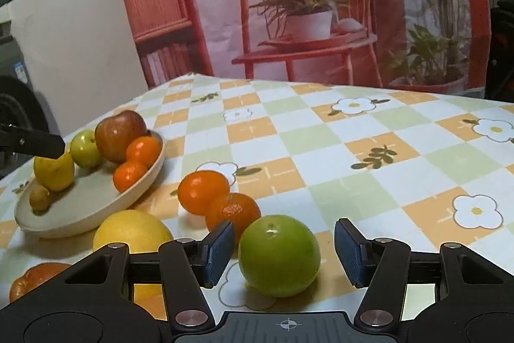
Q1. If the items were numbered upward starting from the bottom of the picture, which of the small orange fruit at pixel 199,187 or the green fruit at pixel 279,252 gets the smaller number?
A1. The green fruit

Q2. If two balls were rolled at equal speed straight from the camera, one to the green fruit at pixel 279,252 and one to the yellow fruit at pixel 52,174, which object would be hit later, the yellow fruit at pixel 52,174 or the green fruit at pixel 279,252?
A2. The yellow fruit

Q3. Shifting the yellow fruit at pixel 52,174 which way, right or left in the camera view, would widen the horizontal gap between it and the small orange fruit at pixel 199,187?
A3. Left

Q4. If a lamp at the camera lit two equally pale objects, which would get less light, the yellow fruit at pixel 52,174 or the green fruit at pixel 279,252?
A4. The yellow fruit

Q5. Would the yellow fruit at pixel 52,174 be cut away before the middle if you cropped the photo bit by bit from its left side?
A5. Yes

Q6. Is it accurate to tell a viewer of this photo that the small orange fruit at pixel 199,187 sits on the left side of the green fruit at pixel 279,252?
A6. Yes

